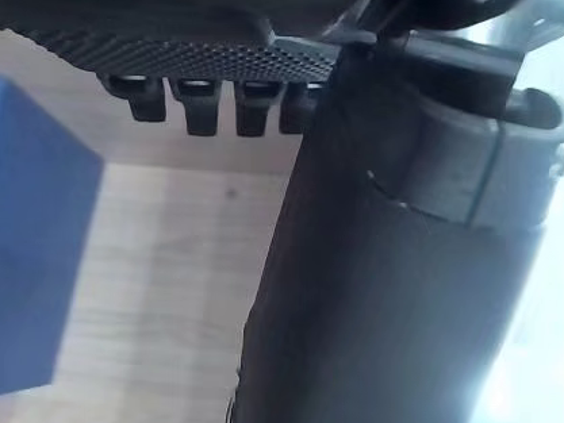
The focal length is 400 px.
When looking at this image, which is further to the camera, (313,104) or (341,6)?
(313,104)

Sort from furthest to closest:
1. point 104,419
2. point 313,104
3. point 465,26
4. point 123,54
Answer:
point 104,419 → point 313,104 → point 123,54 → point 465,26

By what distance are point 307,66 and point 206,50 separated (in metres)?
0.02

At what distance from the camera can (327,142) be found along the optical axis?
0.182ft

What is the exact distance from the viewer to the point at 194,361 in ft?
1.70

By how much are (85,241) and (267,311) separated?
1.807ft

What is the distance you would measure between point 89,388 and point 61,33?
0.56 meters

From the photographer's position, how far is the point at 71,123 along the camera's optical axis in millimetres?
459

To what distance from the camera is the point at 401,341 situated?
0.06 metres

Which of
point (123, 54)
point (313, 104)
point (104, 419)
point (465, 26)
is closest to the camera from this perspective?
point (465, 26)

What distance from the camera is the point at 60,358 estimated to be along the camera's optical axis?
1.711ft

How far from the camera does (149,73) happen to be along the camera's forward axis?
0.307 ft

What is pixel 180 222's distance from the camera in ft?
1.84

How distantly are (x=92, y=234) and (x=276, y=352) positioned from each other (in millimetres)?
562

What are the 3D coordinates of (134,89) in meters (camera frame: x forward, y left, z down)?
(0.120, 0.045, -0.037)

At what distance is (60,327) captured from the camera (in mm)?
514

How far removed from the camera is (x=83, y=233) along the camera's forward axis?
1.756 ft

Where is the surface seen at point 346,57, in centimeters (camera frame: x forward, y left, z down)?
(5.6, -0.9, -2.2)

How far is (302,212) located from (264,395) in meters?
0.03

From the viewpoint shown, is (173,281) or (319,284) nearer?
(319,284)

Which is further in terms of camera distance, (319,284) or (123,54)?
(123,54)

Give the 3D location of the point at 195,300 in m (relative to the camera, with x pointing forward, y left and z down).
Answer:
(0.537, 0.116, 0.118)

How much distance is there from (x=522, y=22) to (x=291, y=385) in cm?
5.8
